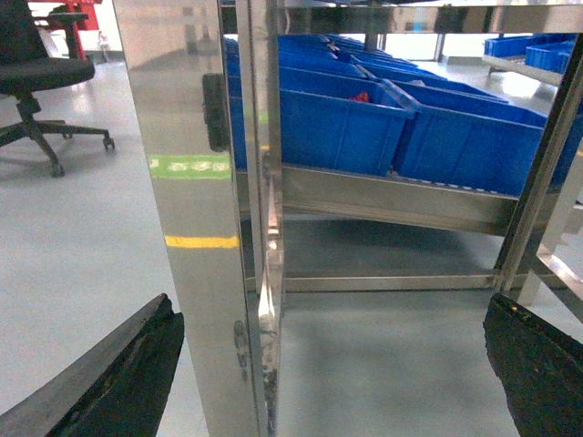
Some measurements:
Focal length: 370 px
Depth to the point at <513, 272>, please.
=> Approximately 0.858 m.
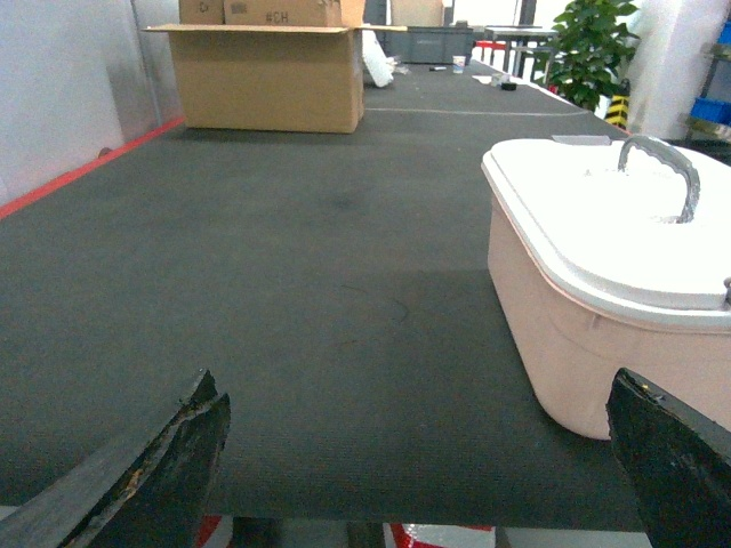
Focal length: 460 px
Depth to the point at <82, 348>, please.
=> Approximately 0.443 m.
